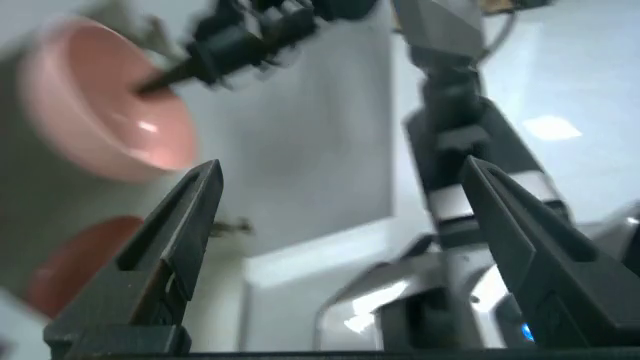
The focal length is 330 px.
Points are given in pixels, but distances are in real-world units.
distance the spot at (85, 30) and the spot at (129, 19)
Around 18.9 cm.
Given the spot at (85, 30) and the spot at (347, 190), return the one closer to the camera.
The spot at (85, 30), by the look of it.
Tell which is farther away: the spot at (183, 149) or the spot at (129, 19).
The spot at (129, 19) is further away.
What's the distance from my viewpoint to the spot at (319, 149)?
Estimated at 64.2 cm.
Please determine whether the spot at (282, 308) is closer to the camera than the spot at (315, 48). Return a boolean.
false
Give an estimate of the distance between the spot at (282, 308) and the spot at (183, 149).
The distance is about 58.8 cm.
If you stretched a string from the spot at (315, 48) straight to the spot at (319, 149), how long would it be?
Just about 19.2 cm.
